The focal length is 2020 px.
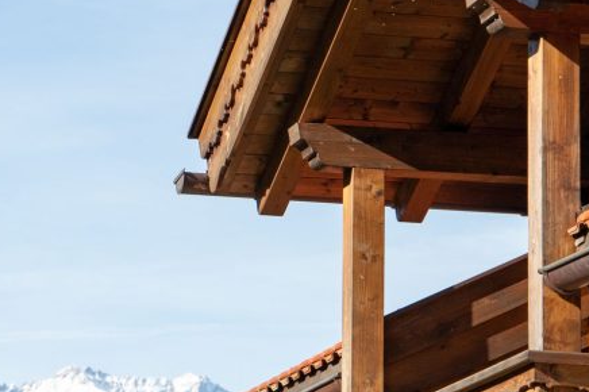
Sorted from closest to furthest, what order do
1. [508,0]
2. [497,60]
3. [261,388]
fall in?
[508,0] < [497,60] < [261,388]

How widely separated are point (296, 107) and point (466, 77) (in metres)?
1.21

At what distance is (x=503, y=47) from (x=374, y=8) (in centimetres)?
81

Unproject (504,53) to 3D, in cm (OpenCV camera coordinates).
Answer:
(126, -86, 1223)

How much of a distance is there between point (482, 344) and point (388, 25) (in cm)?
227

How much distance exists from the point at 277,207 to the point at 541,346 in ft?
15.0

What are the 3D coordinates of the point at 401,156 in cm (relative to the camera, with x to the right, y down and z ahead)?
(67, -25, 1271)

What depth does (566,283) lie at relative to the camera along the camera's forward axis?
955 cm

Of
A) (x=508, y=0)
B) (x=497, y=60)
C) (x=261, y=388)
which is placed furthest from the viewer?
(x=261, y=388)

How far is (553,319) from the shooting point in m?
9.66

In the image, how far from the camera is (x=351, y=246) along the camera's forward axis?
1230cm

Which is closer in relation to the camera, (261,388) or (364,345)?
(364,345)

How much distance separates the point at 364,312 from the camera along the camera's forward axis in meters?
12.3

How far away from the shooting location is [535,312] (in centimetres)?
969

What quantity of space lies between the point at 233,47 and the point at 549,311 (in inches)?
176

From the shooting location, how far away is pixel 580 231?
964cm

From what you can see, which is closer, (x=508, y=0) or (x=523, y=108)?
(x=508, y=0)

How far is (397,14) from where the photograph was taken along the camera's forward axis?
489 inches

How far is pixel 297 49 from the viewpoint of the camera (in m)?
12.7

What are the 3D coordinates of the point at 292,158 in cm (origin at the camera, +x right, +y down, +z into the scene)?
(-1, -24, 1326)

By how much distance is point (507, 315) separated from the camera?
522 inches

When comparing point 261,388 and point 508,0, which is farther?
point 261,388

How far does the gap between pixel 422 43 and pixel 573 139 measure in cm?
276
